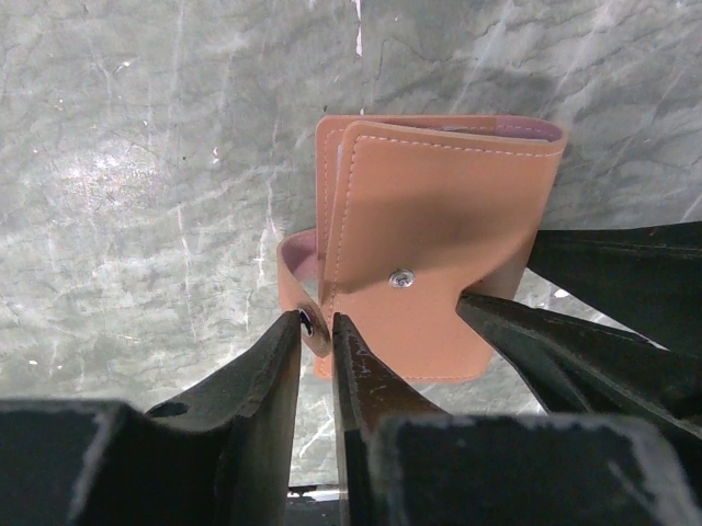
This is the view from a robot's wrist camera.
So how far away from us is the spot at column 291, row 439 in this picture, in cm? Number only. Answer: 12.0
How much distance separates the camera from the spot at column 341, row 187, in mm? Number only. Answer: 139
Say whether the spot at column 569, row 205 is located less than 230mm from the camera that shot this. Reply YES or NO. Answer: YES
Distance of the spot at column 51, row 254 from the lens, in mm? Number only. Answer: 174
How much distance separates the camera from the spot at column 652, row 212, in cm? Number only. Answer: 18.4
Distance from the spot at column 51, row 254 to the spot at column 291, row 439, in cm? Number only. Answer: 12.2
